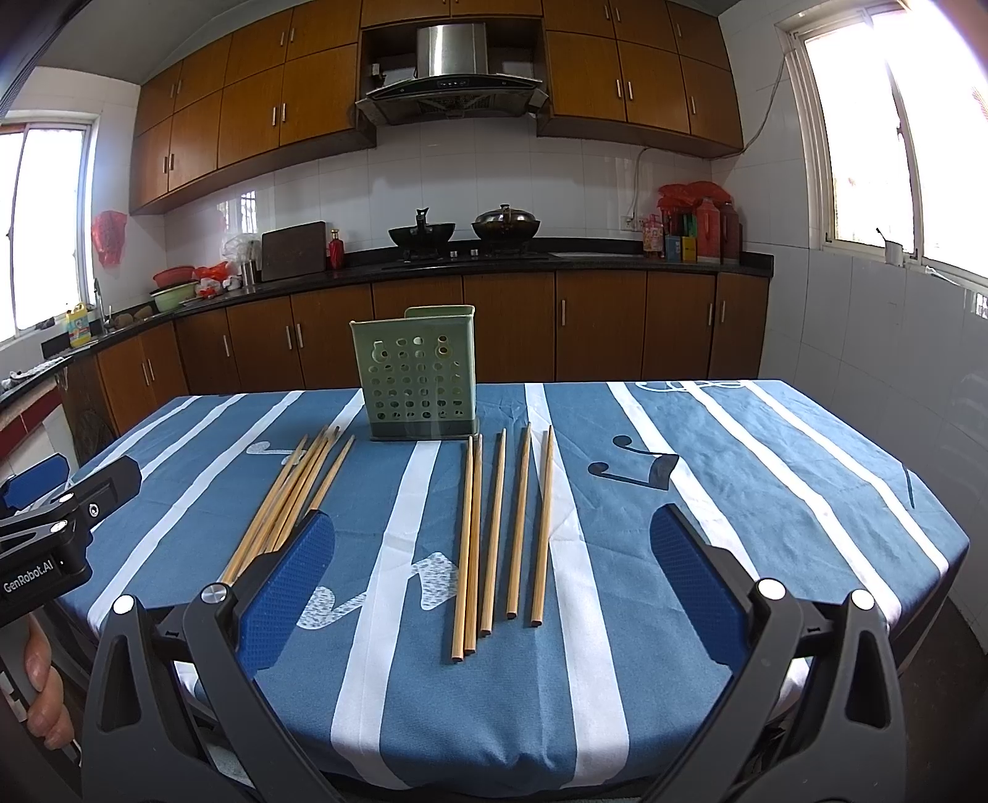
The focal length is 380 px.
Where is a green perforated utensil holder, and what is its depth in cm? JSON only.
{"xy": [414, 386], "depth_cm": 41.4}
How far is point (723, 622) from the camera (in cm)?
6.0
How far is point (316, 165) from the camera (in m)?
1.706
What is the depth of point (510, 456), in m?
0.403
